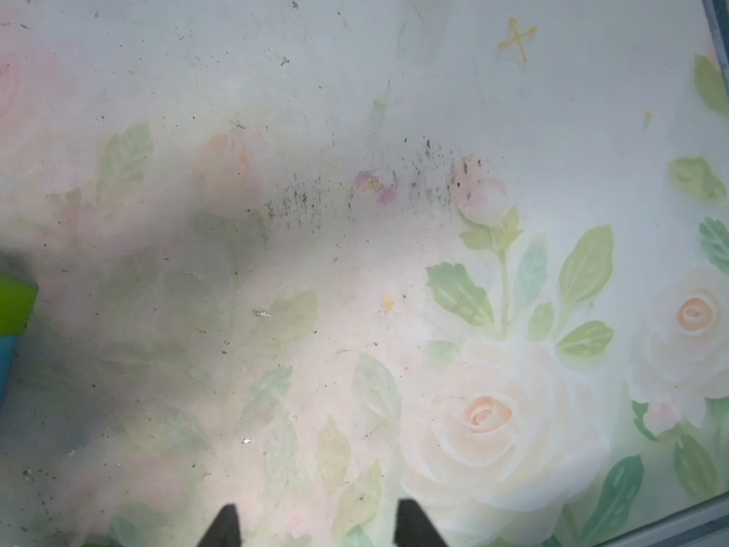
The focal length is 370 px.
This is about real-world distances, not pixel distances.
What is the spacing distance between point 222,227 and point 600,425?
0.927ft

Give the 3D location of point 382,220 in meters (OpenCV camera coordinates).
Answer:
(0.010, -0.031, 0.247)

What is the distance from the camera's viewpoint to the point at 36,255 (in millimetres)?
207

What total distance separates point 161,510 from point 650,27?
434 mm

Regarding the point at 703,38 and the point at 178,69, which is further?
the point at 703,38

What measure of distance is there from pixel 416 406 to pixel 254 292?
12.8 cm

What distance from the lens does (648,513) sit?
0.921ft

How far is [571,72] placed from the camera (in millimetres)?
270

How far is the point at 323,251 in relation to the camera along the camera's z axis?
240 mm

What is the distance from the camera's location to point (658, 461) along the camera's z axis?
0.282 m

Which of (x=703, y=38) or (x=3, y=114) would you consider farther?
(x=703, y=38)

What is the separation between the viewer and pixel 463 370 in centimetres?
25.6

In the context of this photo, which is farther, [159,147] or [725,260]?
[725,260]

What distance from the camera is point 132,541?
21.5 cm

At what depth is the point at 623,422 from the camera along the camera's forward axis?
27.7cm

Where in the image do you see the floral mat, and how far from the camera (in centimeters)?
[349, 79], 24.4 centimeters

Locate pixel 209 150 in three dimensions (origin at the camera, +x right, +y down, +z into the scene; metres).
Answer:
(-0.099, -0.072, 0.228)

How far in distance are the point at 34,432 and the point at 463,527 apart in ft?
0.966
